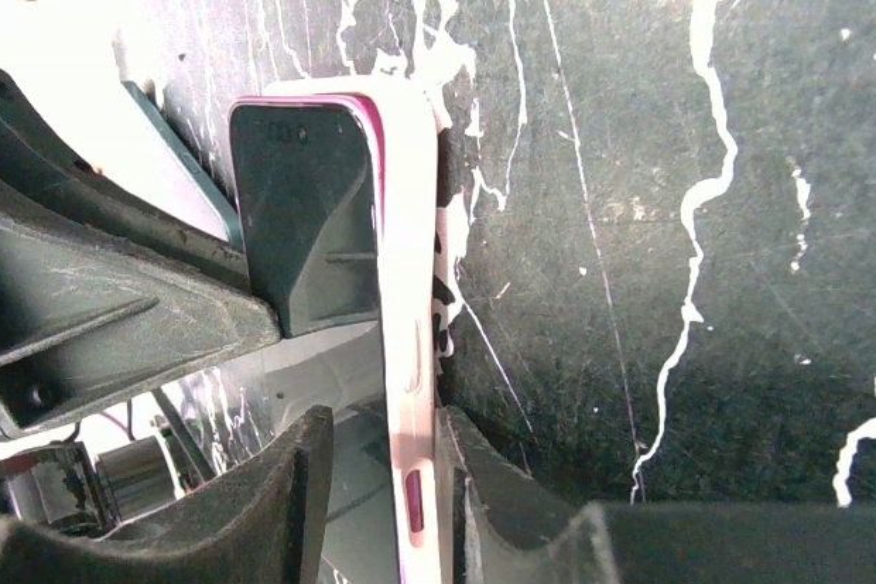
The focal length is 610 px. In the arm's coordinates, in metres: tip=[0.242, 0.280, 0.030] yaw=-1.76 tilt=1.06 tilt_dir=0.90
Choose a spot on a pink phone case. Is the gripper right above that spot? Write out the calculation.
Pink phone case: pixel (396, 106)
Where the gripper would land: (382, 417)
Gap right in the picture ≈ -0.002 m
Gap up in the picture ≈ 0.071 m
Picture right, in the arm's axes = (cos(yaw), sin(yaw)) = (cos(-1.76), sin(-1.76)) = (-0.188, -0.982)
Picture up, in the arm's axes = (-sin(yaw), cos(yaw)) = (0.982, -0.188)
Move = gap right × picture right + gap up × picture up = -0.002 × (-0.188, -0.982) + 0.071 × (0.982, -0.188) = (0.070, -0.011) m
New position = tip + move = (0.242, 0.280) + (0.070, -0.011) = (0.312, 0.269) m
Length of the move = √(0.070² + (-0.011)²) = 0.071 m
Lined up (within 0.02 m)? 0.071 ≥ 0.02, so no
